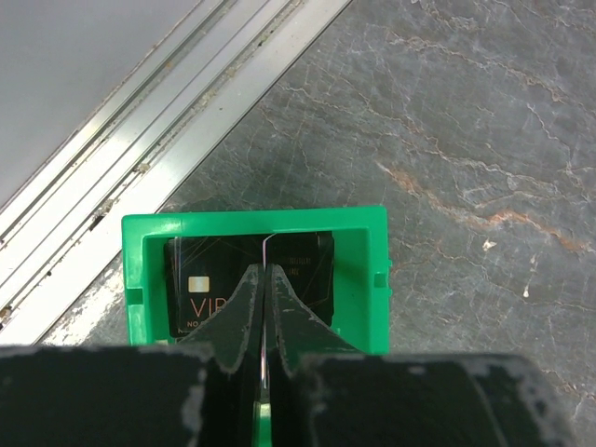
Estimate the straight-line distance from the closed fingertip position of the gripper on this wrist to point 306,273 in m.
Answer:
0.080

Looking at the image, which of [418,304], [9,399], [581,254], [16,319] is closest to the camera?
[9,399]

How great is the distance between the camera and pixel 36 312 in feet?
0.774

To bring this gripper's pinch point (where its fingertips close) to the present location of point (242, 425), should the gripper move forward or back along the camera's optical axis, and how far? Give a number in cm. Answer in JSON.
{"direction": "back", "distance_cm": 9.3}

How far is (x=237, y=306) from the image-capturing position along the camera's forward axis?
10.2cm

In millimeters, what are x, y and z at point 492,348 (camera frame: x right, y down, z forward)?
(139, 90, 299)

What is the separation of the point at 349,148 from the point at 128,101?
0.145 metres

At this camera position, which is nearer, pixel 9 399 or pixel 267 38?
pixel 9 399

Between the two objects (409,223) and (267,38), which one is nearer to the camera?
(267,38)

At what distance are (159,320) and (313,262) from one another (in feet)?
0.286

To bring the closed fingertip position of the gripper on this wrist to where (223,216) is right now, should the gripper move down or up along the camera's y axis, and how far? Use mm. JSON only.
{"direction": "up", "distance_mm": 22}

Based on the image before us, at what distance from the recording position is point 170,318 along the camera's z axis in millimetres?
213

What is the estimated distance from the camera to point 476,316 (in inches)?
11.59

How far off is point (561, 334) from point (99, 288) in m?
0.328

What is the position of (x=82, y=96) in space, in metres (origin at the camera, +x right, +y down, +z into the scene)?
(-0.136, -0.080, 0.244)

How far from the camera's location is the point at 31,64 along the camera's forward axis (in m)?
0.239

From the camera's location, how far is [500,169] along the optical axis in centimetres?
29.3

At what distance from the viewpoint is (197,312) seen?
215mm

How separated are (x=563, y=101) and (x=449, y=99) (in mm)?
91

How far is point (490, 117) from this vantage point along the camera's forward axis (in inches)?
11.41

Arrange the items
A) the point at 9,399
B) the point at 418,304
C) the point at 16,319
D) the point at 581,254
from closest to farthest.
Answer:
the point at 9,399 < the point at 16,319 < the point at 418,304 < the point at 581,254

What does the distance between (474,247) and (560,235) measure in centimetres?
7.0

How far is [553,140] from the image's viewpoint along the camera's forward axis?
0.991 feet

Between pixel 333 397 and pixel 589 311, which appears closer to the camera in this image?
pixel 333 397

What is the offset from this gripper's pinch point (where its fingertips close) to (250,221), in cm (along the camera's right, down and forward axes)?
(-0.9, -2.0, 2.9)

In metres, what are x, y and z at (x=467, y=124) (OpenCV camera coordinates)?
(0.117, -0.069, 0.286)

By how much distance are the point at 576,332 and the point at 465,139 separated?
0.171m
